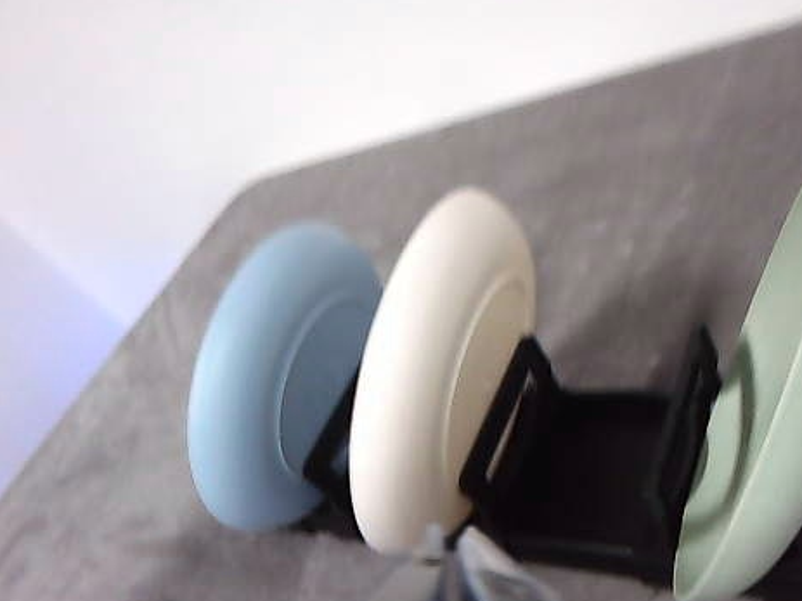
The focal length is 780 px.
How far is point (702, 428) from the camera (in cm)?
40.6
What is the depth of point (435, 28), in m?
0.791
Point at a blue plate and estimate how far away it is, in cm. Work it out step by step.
Position in the image: (288, 328)
Endpoints: (230, 526), (318, 223)
Span in the image = √((318 − 230)² + (526 − 223)²) = 316 px
Actual span ≈ 18.5 cm
Distance = focal length × actual span / span in the image = 780 × 18.5 / 316 = 45.7 cm
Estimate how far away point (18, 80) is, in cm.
109.3
